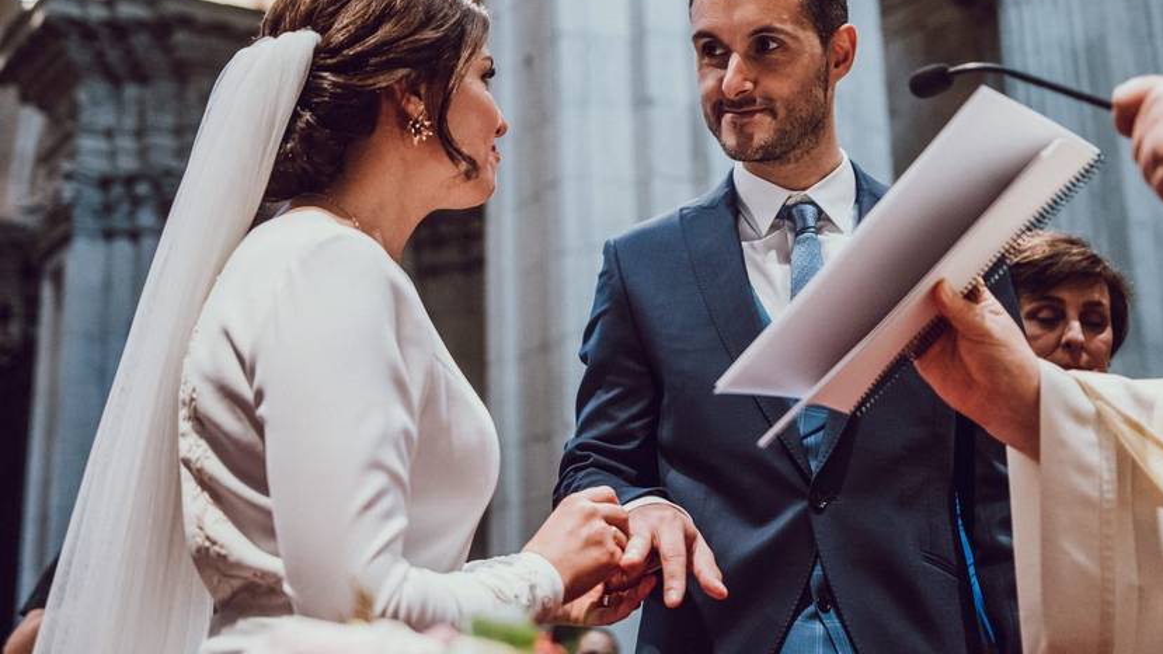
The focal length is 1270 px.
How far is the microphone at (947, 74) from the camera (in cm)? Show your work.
Edges: (907, 85), (1105, 98)
Actual span across the line of sight ≈ 28.9 cm
Span in pixels = √((1105 - 907)² + (98 - 85)²) = 198 px
Depth = focal length × actual span / span in pixels = 1270 × 28.9 / 198 = 185.4 cm
